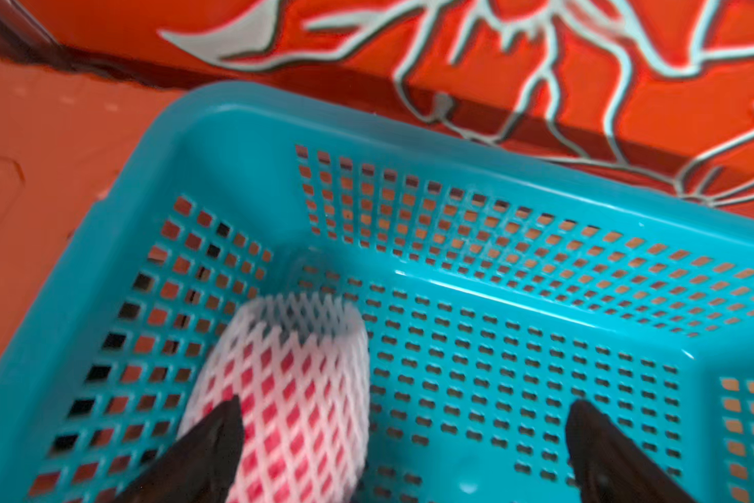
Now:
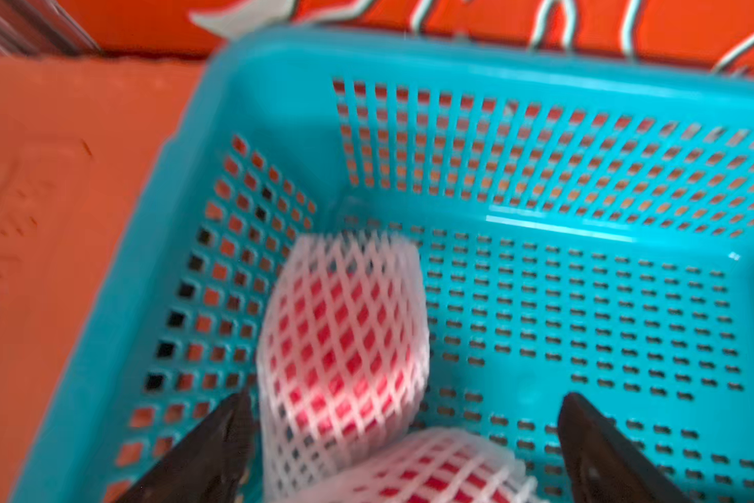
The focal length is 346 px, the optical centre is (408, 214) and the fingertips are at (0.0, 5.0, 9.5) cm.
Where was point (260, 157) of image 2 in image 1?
[208, 214]
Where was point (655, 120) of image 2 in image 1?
[623, 234]
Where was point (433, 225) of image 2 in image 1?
[394, 285]
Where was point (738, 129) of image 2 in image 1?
[704, 254]
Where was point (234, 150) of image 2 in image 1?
[175, 212]
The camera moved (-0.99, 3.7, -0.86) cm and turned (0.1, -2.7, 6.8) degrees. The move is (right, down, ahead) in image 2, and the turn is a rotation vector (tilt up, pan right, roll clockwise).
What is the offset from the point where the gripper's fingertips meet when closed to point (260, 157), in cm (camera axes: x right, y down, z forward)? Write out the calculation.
Same point in image 1: (208, 214)
Lens distortion: small
With the camera's turn undone = (208, 214) rotated by (-0.1, 2.7, -6.8) degrees = (231, 237)
Parallax in y = 237 - 157 = 80 px
Pixels from centre = 237 - 214 = 23 px
Depth = (focal length * move down - pixels from centre * move ahead) / parallax = (346 * 3.7 - 23 * (-0.86)) / 80 = (1280.2 - (-19.78)) / 80 = 1299.98 / 80 = 16.2 cm
Right of the camera ~ -6.9 cm
Down from the camera ~ -2.5 cm
From the fingertips = (right, down, depth) - fingertips = (-6.9, -2.5, 16.2) - (0.0, 5.0, 9.5) = (-6.9, -7.5, 6.7) cm
Would the fingertips close on that exact spot? no
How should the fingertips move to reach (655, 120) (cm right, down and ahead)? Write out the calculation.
Same point in image 1: (623, 234)
Lens distortion: small, but non-square pixels can throw off triangulation
Estimated depth ~ 16.0 cm
Right of the camera ~ 11.5 cm
Down from the camera ~ -4.1 cm
From the fingertips = (right, down, depth) - fingertips = (11.5, -4.1, 16.0) - (0.0, 5.0, 9.5) = (11.5, -9.1, 6.5) cm
Would the fingertips close on that exact spot? no
